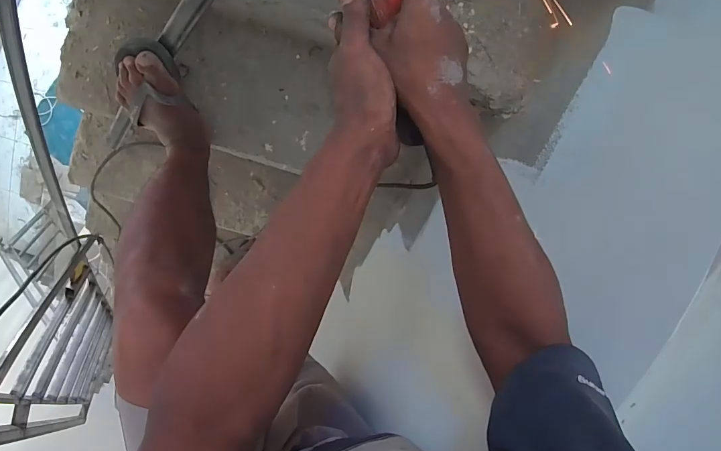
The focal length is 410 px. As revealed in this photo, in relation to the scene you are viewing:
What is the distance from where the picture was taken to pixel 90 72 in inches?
22.50

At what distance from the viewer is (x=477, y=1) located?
48.0 cm

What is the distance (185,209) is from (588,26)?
1.827 ft

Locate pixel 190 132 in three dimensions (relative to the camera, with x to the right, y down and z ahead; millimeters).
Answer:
(-253, -140, 571)

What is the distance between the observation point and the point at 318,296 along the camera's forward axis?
0.924ft

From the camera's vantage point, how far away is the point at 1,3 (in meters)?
0.311

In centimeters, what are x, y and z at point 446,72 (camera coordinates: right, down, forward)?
(6.8, -11.5, 29.4)

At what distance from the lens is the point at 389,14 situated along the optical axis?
0.301 metres

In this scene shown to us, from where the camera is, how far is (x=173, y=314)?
0.292 meters

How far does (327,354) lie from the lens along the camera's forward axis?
3.235 feet

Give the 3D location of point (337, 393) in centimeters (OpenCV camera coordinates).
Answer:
(-3.2, 27.1, 62.6)

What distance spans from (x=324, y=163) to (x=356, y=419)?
493 millimetres

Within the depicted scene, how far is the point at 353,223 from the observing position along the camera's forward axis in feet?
0.979

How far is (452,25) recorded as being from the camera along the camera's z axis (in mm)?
296
